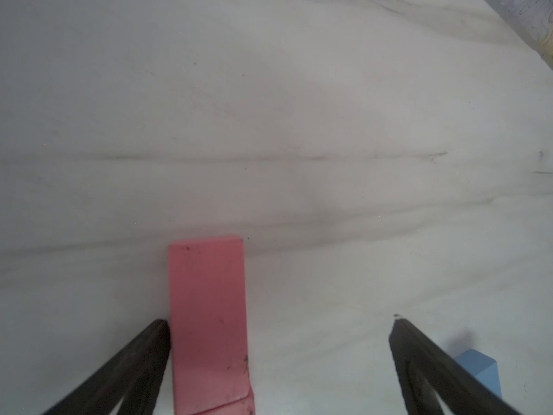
The long pink brick near (207, 323) to the spot at pixel (284, 61), how far?
(A) 0.167 m
(B) 0.119 m
(B)
Distance from the spot at pixel (115, 214) to the spot at pixel (125, 91)?
(A) 0.047 m
(B) 0.020 m
(C) 0.013 m
(D) 0.030 m
(A)
what depth is the long pink brick near (207, 323) at
(A) 0.351 m
(B) 0.179 m
(C) 0.091 m
(D) 0.690 m
(C)
farther from camera: the spot at pixel (115, 214) than the spot at pixel (525, 125)?
(A) No
(B) Yes
(A)
Is the spot at pixel (443, 384) less than 0.03 m away from where the picture was taken?
(A) No
(B) Yes
(A)
Order the spot at pixel (251, 337) and the spot at pixel (197, 362) by distance to the camera: which is closest?
(A) the spot at pixel (197, 362)
(B) the spot at pixel (251, 337)
(A)
Estimate how far from the lens the spot at pixel (284, 61) is.
(A) 0.055 m
(B) 0.117 m
(B)
Can you tell how far the spot at pixel (125, 91) is from the camera?
(A) 0.205 m
(B) 0.045 m
(C) 0.096 m
(D) 0.439 m
(C)
